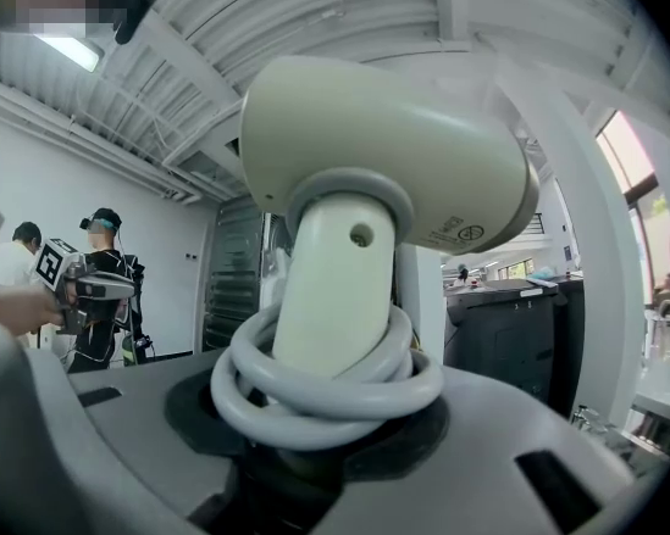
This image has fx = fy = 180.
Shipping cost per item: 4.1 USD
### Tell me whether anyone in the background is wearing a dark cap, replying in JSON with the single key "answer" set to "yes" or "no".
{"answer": "yes"}

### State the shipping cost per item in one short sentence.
The shipping cost per item is 4.1 USD.

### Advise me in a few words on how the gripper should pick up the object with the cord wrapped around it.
Grip the handle above the coiled cord.

### i need the depth for the hair dryer located at [400, 156]
about 7.0 cm

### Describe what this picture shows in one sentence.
A pale hair dryer with its grey cord wound around the handle is seen close up in a white-walled room, with people standing in the background on the left.

### Estimate how far from the lens the point at [339, 267] is.
about 7.3 cm

### what's the real distance the hair dryer located at [400, 156] to the point at [327, 221]
about 4.3 cm

### How far away from the viewer does the point at [469, 291] sit?
about 78.5 cm

